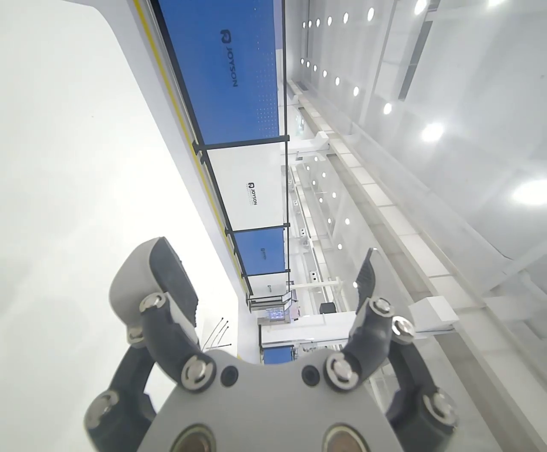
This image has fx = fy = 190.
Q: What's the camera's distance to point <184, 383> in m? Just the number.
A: 0.05
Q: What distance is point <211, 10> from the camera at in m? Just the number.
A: 1.09
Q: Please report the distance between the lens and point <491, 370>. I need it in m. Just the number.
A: 2.06
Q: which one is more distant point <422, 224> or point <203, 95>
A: point <422, 224>
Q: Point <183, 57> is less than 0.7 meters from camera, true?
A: no
